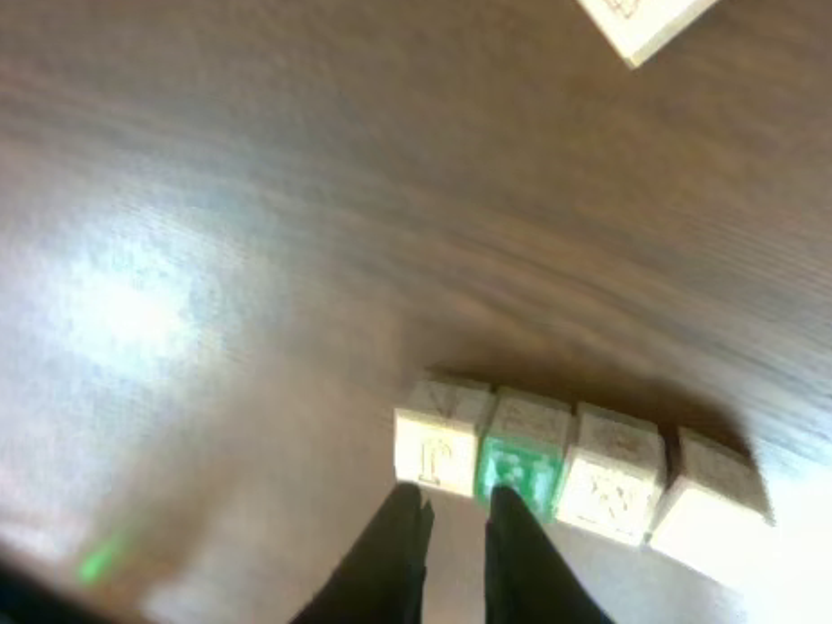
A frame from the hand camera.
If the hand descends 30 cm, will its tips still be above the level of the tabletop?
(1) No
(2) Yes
(1) No

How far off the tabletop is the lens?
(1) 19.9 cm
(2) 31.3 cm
(1) 19.9 cm

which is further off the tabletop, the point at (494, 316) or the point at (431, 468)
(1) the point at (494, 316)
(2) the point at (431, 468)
(2) the point at (431, 468)

